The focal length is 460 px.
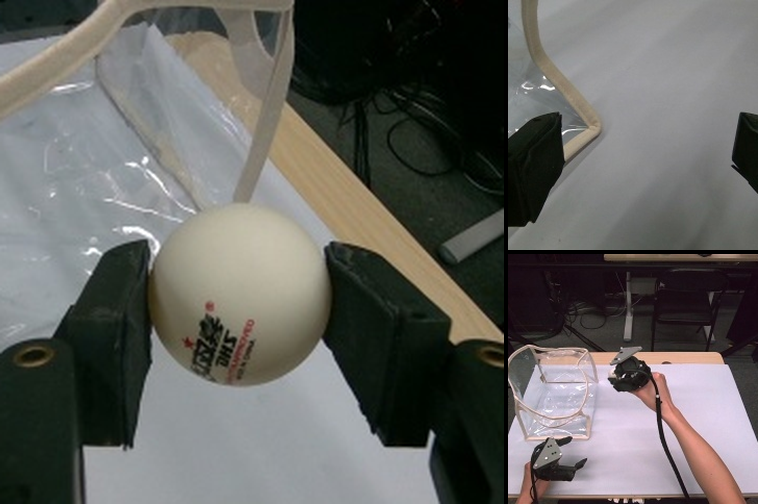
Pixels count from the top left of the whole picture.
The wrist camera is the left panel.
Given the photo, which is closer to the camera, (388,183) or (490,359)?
(490,359)

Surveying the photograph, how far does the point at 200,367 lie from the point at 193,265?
0.02 meters

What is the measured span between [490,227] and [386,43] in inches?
28.17

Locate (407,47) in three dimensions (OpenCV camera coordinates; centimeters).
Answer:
(57.4, -76.3, 178.4)

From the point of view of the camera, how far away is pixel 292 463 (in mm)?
282

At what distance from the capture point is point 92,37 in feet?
0.45

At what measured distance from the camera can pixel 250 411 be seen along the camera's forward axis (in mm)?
290

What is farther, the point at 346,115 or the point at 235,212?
the point at 346,115

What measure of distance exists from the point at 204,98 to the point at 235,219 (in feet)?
1.29

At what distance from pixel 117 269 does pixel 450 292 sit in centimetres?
40.4

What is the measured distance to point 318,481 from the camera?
282 millimetres

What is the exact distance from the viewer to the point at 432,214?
149.4cm

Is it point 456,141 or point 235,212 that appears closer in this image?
point 235,212

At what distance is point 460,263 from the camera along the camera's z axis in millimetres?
1404

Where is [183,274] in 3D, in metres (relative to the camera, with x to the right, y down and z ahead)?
(-0.012, 0.004, 0.077)

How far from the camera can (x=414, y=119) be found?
5.753 ft

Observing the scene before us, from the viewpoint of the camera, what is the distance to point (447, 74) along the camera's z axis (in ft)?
5.81
